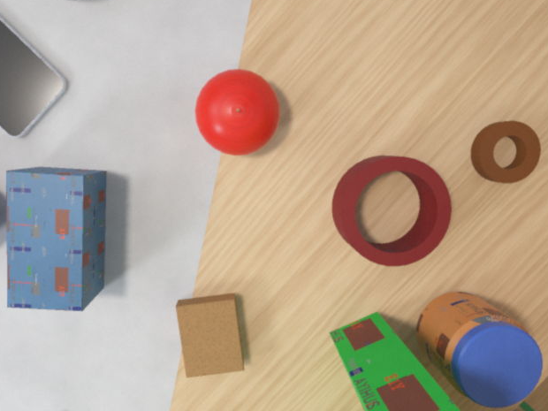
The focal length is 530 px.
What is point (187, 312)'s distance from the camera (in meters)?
0.509

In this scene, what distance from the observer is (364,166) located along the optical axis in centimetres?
48.6

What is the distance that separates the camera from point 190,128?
0.512 m

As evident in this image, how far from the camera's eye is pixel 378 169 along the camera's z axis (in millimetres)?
481

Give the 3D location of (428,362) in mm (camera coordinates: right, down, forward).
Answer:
(162, 166, 558)

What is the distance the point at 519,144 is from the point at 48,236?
0.448 metres

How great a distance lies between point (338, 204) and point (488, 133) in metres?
0.160

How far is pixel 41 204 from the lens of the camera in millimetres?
434

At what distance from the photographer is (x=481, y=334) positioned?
1.480 ft

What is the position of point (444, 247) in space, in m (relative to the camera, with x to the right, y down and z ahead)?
(0.173, 0.043, 0.544)

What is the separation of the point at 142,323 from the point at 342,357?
204mm

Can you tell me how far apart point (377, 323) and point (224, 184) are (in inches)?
8.01

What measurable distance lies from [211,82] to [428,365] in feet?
1.196

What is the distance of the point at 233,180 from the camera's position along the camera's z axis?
20.52 inches

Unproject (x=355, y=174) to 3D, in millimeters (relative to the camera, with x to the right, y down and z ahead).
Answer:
(74, -28, 485)

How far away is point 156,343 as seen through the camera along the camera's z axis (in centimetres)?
53.5

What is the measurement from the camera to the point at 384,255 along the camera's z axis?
0.491m
